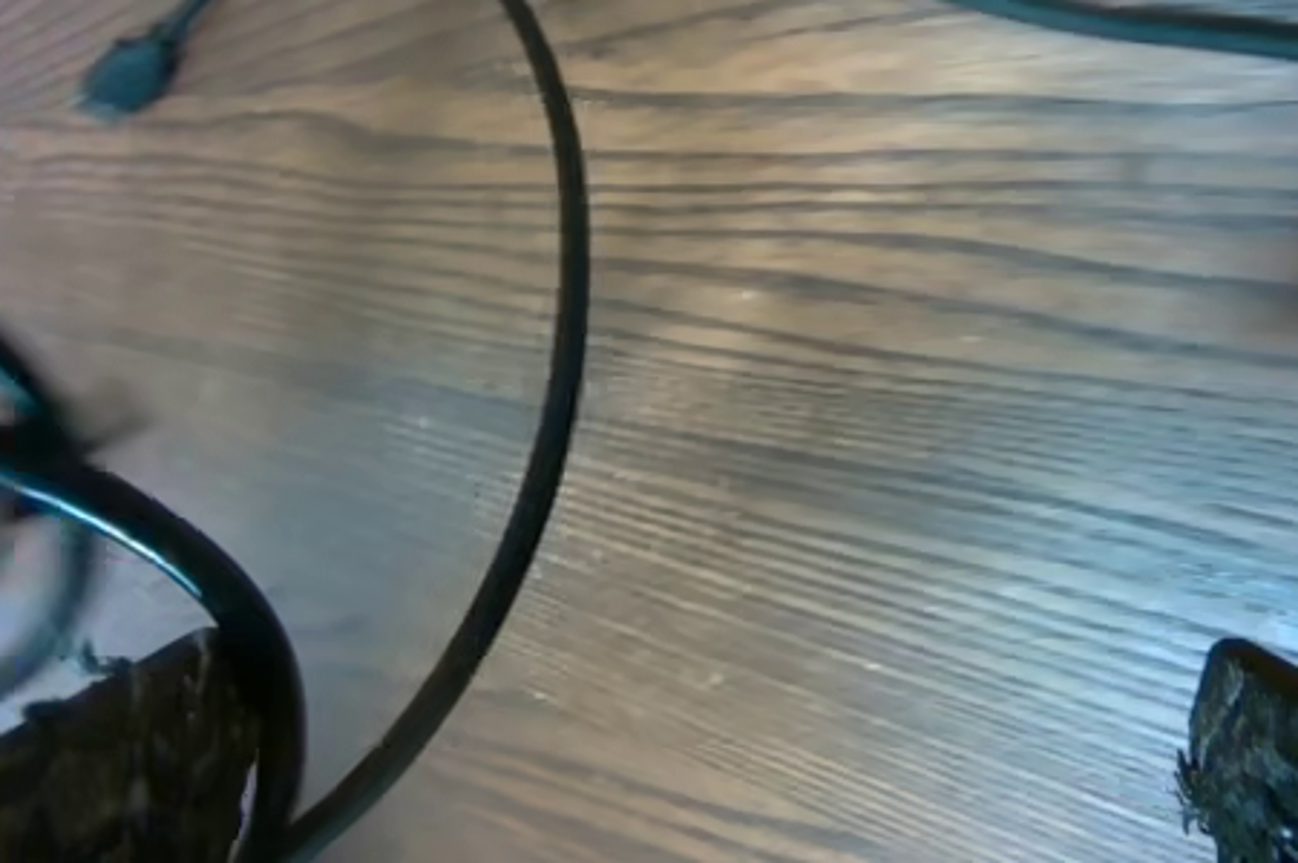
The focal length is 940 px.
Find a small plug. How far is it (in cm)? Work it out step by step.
Position in the image: (128, 76)
Endpoints: (106, 51), (155, 100)
Span in pixels = sqrt((155 - 106)^2 + (100 - 51)^2) = 69 px
Actual span: about 1.9 cm
Depth = focal length * actual span / span in pixels = 940 * 1.9 / 69 = 25.9 cm
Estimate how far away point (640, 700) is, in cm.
22.6
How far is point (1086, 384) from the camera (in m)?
0.140
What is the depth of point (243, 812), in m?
0.087
